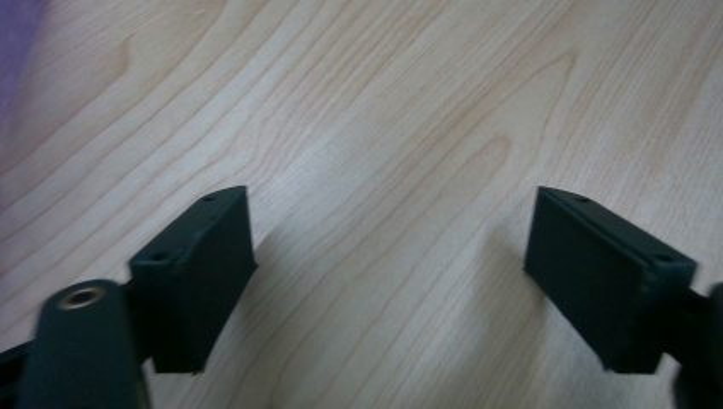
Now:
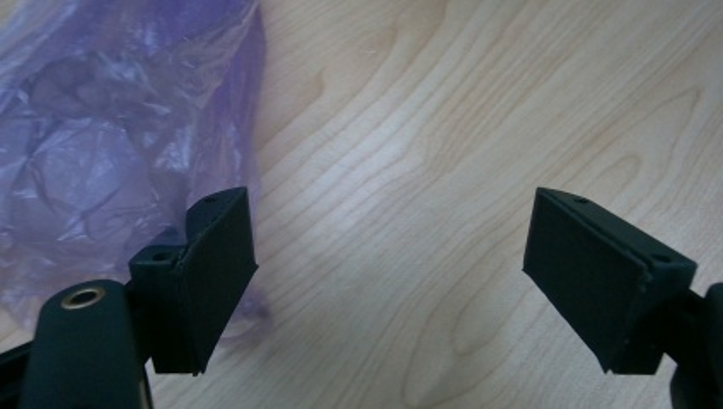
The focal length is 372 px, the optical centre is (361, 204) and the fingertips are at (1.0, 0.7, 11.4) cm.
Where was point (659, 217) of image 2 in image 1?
[527, 213]
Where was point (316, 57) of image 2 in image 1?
[122, 19]
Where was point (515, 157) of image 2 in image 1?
[367, 146]
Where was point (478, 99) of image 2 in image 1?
[327, 71]
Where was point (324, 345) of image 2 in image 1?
out of view
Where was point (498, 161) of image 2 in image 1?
[346, 152]
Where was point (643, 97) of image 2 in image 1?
[517, 65]
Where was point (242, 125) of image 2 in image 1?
[6, 119]
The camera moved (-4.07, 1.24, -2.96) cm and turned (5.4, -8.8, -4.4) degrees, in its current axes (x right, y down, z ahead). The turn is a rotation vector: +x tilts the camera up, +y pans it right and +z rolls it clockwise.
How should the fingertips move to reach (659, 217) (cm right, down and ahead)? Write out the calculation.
Same point in image 1: (527, 213)
Lens distortion: small
Without the rotation = (527, 213) rotated by (-5.4, 8.8, 4.4) degrees = (600, 267)
Shift in x = 600 - 659 = -59 px
Pixels from centre = 600 - 361 = 239 px
Depth = (focal length × move right - pixels from centre × move ahead) / shift = (372 × (-4.07) - 239 × (-2.96)) / (-59) = (-1514.04 - (-707.44)) / (-59) = -806.6 / (-59) = 13.7 cm
Right of the camera = (x - centre x) × depth / focal length = (659 - 361) × 13.7 / 372 = 11.0 cm
Down from the camera = (y - centre y) × depth / focal length = (217 - 204) × 13.7 / 372 = 0.5 cm
Offset = (right, down, depth) - fingertips = (11.0, 0.5, 13.7) - (1.0, 0.7, 11.4) = (10.0, -0.2, 2.3) cm
Would the fingertips close on that exact spot? no
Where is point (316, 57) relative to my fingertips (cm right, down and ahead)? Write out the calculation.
Same point in image 1: (122, 19)
Lens distortion: small
Without the rotation = (122, 19) rotated by (-5.4, 8.8, 4.4) degrees = (215, 59)
Shift in x = 215 - 316 = -101 px
Pixels from centre = 215 - 361 = -146 px
Depth = (focal length × move right - pixels from centre × move ahead) / shift = (372 × (-4.07) - (-146) × (-2.96)) / (-101) = (-1514.04 - 432.16) / (-101) = -1946.2 / (-101) = 19.3 cm
Right of the camera = (x - centre x) × depth / focal length = (316 - 361) × 19.3 / 372 = -2.3 cm
Down from the camera = (y - centre y) × depth / focal length = (57 - 204) × 19.3 / 372 = -7.6 cm
Offset = (right, down, depth) - fingertips = (-2.3, -7.6, 19.3) - (1.0, 0.7, 11.4) = (-3.3, -8.3, 7.9) cm
Would the fingertips close on that exact spot? no
